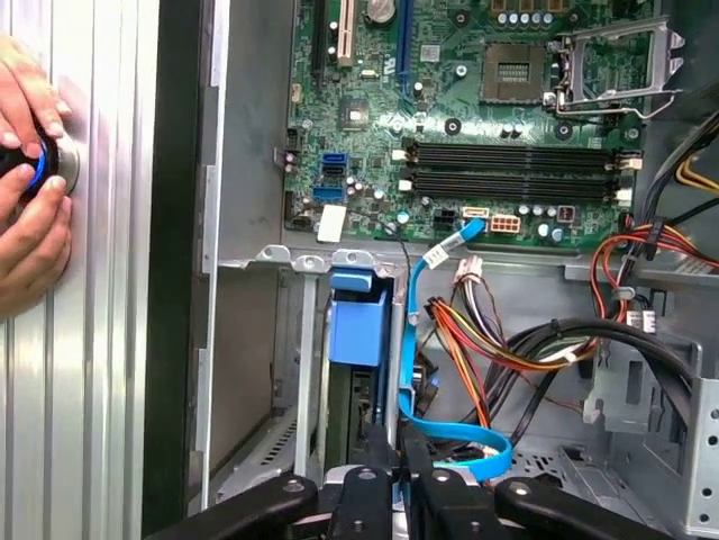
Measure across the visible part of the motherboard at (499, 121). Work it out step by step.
True size ≈ 24.5 cm
Endpoints: (288, 114), (642, 127)
Size in the image = √((642 - 288)² + (127 - 114)²) = 354 px
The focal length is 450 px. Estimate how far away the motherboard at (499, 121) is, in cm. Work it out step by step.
Depth = focal length · true size / size in the image = 450 · 24.5 / 354 = 31.1 cm
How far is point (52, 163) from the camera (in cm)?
35.5
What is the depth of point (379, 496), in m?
0.102
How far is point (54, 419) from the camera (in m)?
0.392
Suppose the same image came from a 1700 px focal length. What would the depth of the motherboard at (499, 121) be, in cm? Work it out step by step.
Depth = focal length · true size / size in the image = 1700 · 24.5 / 354 = 117.7 cm
